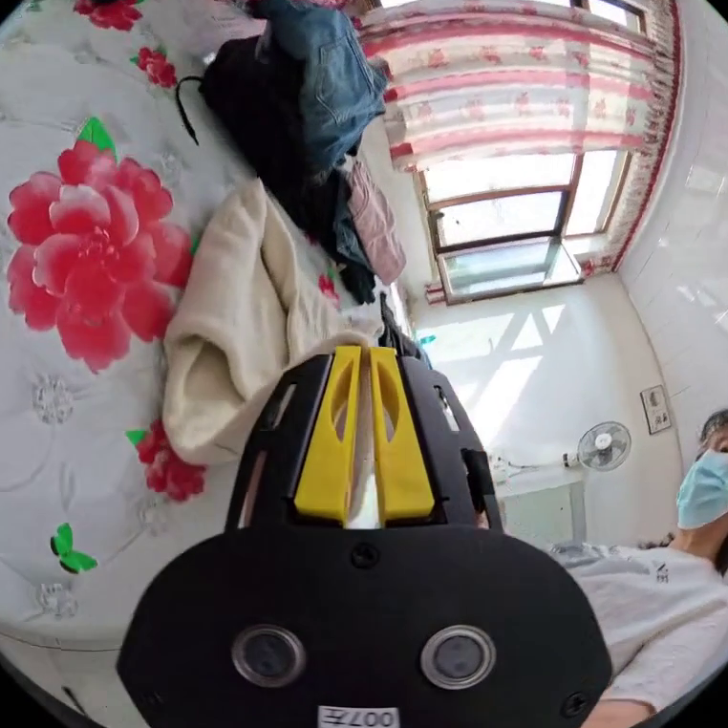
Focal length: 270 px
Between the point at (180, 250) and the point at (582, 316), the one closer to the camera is the point at (180, 250).
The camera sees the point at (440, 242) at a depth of 2.70 m.
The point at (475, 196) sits 2.12 m from the camera.
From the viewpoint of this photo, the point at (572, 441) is 2.05 m away.
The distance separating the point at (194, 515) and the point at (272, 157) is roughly 0.54 m.
